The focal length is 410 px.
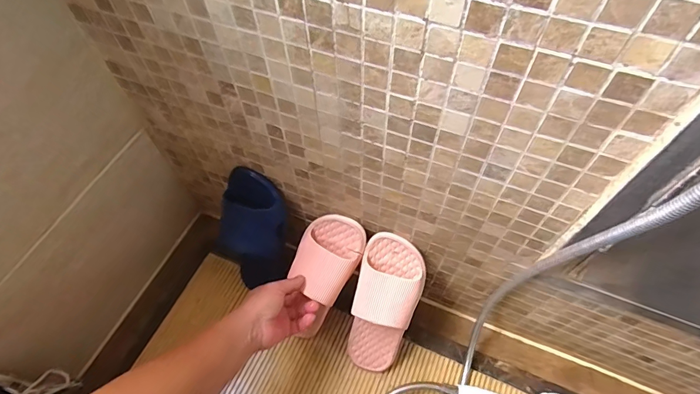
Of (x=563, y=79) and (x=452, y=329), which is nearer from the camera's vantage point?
(x=563, y=79)

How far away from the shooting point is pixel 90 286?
2.339ft

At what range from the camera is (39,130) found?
52.6 centimetres

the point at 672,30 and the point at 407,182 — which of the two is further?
the point at 407,182

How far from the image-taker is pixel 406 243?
638 millimetres

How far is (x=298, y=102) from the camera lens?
474mm

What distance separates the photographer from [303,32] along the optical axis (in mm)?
385

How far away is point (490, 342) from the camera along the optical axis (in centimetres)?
77.9

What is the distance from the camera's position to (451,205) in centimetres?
51.5

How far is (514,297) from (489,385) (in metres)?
0.180

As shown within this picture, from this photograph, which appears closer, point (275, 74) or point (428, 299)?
point (275, 74)

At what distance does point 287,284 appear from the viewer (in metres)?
0.598

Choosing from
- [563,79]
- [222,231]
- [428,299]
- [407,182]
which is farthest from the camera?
[428,299]

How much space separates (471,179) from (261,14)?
11.00 inches

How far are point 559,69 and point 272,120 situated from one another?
34.0 centimetres

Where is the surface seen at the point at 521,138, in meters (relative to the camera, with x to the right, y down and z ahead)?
(0.161, -0.055, 0.380)

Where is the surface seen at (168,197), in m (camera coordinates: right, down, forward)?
(-0.370, 0.002, 0.828)

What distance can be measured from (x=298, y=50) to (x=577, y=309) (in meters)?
0.532

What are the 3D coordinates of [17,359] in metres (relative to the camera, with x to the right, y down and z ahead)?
(-0.513, 0.250, 0.625)

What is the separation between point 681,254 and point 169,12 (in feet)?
1.931

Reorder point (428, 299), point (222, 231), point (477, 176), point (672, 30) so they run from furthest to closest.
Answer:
1. point (428, 299)
2. point (222, 231)
3. point (477, 176)
4. point (672, 30)

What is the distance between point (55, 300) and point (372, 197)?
537mm

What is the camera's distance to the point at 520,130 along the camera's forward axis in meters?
0.373
